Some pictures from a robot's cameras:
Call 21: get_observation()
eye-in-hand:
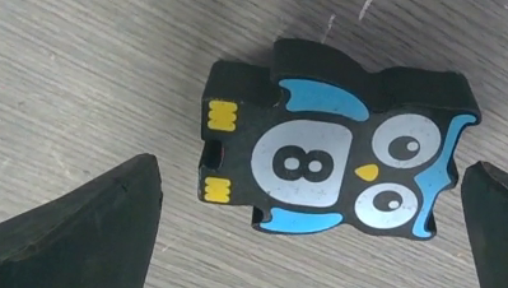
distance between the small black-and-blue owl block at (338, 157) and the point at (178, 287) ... 0.096m.
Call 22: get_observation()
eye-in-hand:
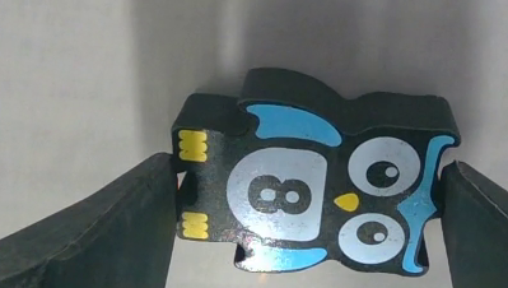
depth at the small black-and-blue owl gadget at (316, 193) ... 0.134m.
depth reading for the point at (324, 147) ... 0.129m.
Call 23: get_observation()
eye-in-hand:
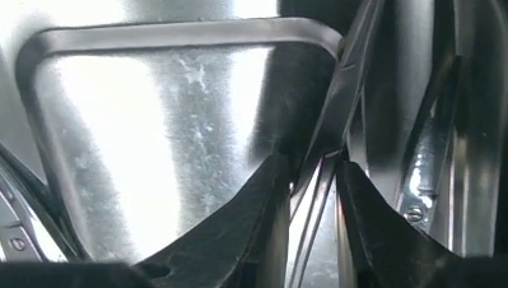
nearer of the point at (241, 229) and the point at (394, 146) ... The point at (241, 229).
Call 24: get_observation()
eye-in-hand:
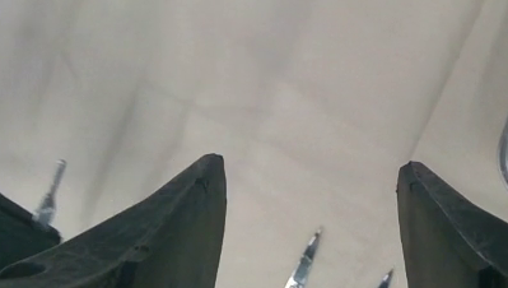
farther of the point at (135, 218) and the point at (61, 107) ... The point at (61, 107).
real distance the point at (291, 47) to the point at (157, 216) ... 0.295m.
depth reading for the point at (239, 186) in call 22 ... 0.136m.
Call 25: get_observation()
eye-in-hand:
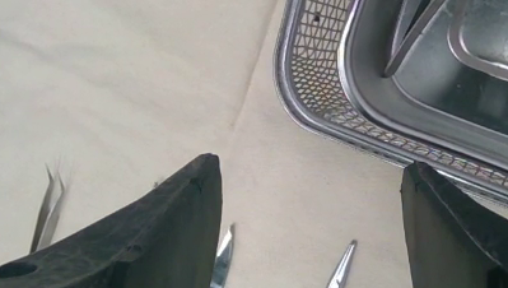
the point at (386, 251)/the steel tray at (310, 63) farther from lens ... The point at (386, 251).
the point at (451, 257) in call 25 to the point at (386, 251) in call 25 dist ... 0.185m.
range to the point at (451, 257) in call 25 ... 0.092m.
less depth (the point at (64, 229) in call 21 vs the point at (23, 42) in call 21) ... The point at (64, 229) in call 21.
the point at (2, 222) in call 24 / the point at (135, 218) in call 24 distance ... 0.233m.
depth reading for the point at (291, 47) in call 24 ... 0.385m.
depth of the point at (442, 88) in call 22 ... 0.141m.
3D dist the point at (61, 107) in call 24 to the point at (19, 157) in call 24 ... 0.060m.
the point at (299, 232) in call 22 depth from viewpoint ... 0.139m.
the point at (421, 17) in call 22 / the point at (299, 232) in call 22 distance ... 0.062m.
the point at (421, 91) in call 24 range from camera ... 0.347m.
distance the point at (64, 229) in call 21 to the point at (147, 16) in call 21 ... 0.063m.
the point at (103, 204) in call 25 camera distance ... 0.362m.
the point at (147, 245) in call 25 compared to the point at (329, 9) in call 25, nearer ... The point at (147, 245) in call 25.
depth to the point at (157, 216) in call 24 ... 0.104m.
